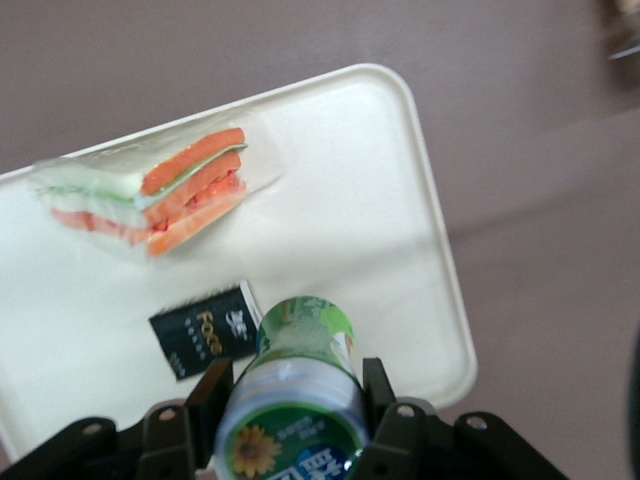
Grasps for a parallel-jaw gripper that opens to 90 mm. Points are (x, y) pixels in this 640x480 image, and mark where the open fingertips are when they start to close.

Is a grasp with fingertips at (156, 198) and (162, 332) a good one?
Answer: No

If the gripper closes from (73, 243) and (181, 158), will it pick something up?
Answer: No

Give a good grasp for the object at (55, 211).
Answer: [[108, 139], [150, 262]]

